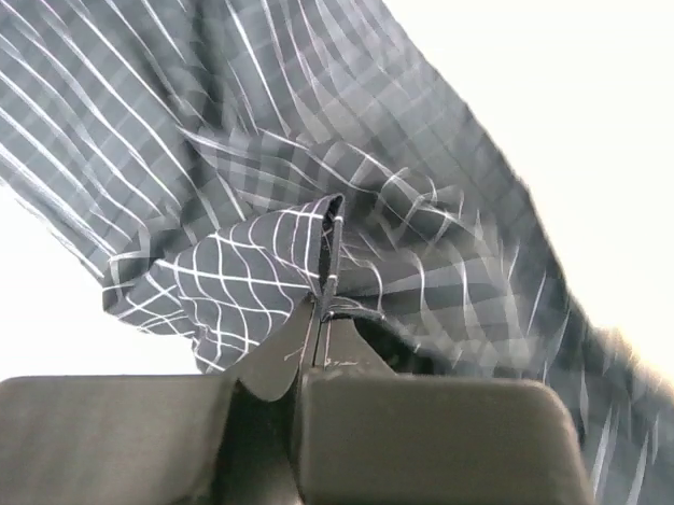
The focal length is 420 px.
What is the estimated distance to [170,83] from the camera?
9.36 inches

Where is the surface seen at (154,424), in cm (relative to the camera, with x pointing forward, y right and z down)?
(3.4, -1.5, 1.4)

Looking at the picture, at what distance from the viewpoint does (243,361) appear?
9.0 centimetres

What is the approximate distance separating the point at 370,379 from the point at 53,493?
2.5 centimetres

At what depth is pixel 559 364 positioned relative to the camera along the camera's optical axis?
28.1 centimetres

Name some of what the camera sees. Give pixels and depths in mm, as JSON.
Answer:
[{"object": "pillowcase", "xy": [265, 156], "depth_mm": 236}]

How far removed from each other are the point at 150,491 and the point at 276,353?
6.3 centimetres

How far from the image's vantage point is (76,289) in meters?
0.293

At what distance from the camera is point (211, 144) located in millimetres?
236

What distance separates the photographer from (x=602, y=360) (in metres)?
0.286

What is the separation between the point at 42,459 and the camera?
0.107 ft

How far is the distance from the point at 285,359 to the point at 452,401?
0.059m

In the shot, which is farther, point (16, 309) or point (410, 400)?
point (16, 309)

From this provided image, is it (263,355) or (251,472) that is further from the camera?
(263,355)

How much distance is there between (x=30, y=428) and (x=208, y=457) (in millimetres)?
14

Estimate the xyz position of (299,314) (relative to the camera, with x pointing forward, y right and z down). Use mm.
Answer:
(122, -11, 17)

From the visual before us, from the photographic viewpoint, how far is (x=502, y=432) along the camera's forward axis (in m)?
0.034

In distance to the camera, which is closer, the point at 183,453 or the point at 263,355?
the point at 183,453
